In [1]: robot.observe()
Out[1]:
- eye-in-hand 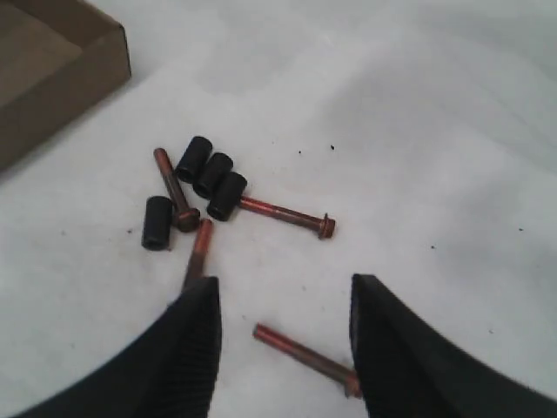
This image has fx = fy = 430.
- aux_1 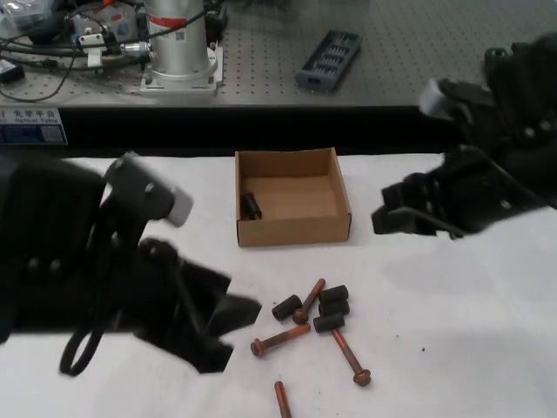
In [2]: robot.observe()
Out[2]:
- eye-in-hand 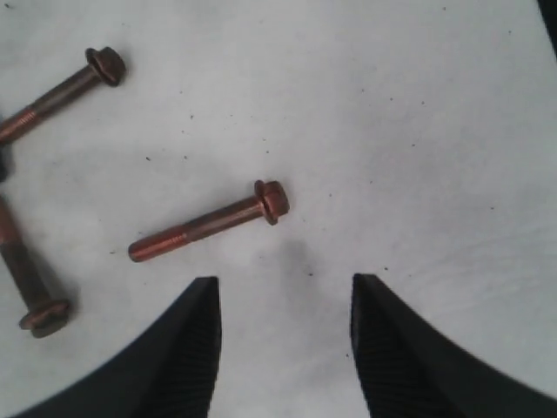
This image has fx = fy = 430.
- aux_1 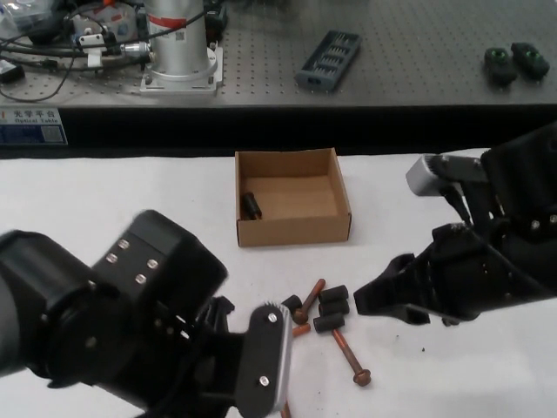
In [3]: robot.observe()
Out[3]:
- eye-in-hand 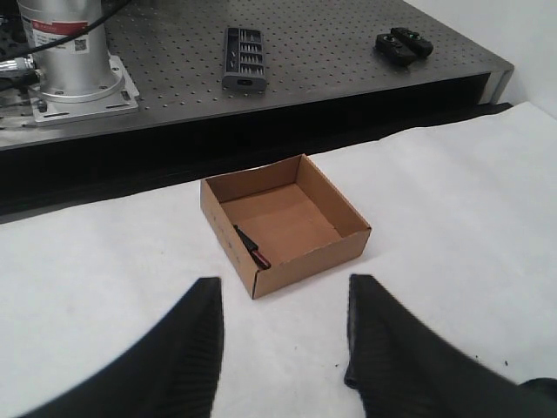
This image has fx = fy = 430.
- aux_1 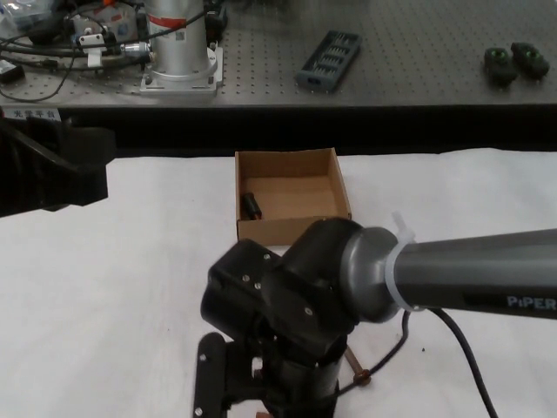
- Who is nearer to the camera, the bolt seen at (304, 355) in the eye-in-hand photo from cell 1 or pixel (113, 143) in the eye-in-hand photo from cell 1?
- Closer: the bolt seen at (304, 355) in the eye-in-hand photo from cell 1
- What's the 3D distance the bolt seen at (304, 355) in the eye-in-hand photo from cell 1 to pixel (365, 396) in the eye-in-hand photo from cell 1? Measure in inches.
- Approximately 6.6 inches.
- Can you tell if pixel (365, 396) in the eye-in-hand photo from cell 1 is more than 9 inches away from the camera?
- Nope
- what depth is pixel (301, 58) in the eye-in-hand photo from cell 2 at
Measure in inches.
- Estimated at 7.5 inches.
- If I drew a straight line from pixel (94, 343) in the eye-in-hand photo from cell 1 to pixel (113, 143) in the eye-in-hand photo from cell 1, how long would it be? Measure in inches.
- 5.9 inches or so.
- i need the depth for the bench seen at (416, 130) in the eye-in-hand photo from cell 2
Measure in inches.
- Looks like 7.1 inches.
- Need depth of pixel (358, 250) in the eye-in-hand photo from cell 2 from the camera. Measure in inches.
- Approximately 7.1 inches.
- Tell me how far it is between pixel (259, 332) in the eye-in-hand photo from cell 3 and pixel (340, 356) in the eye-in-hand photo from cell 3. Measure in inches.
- Roughly 3.3 inches in a straight line.
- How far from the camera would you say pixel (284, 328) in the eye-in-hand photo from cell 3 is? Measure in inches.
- Roughly 17.0 inches.
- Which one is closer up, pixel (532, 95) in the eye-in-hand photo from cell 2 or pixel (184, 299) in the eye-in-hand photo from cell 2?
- Pixel (184, 299) in the eye-in-hand photo from cell 2, it seems.
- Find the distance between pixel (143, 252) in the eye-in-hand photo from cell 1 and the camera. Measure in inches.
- Looks like 11.5 inches.
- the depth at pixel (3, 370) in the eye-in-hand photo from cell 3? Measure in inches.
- 14.6 inches or so.
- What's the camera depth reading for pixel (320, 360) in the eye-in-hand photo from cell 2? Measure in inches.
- Roughly 7.0 inches from the viewpoint.
